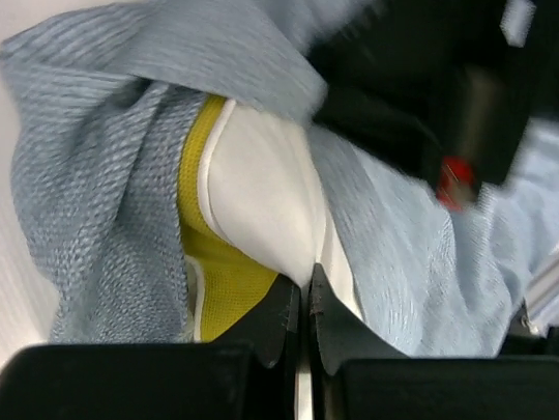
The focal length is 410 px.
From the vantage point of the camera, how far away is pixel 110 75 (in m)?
0.150

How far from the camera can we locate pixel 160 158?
13.8cm

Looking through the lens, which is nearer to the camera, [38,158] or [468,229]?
[38,158]

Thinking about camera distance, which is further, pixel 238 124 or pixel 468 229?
pixel 468 229

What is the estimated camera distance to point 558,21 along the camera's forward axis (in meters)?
0.079

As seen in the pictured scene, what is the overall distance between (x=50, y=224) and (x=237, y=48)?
0.307 feet

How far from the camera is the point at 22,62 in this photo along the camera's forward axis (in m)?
0.159

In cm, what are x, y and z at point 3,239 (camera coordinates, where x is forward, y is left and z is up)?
(22.3, 14.9, -1.6)

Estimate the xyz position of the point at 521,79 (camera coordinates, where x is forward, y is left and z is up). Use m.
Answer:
(0.091, -0.056, 0.030)

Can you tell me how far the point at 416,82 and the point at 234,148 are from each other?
2.46 inches

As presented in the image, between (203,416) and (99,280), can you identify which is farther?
(99,280)

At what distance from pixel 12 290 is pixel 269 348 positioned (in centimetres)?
20.9

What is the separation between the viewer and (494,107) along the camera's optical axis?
10.0 centimetres

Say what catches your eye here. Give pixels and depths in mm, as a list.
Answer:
- pillow [263, 202]: 127 mm

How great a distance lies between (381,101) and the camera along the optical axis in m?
0.140

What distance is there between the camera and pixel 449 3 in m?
0.099

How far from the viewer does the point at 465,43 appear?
0.100 metres

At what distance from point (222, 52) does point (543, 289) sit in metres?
0.634
